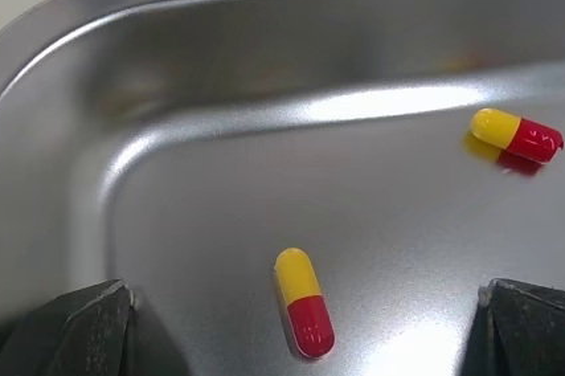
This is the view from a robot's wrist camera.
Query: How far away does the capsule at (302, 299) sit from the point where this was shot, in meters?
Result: 0.099 m
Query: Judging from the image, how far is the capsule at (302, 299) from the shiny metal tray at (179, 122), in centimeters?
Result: 5.0 cm
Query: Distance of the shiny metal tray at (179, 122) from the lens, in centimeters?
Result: 11.6 cm
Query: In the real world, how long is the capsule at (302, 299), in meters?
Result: 0.022 m
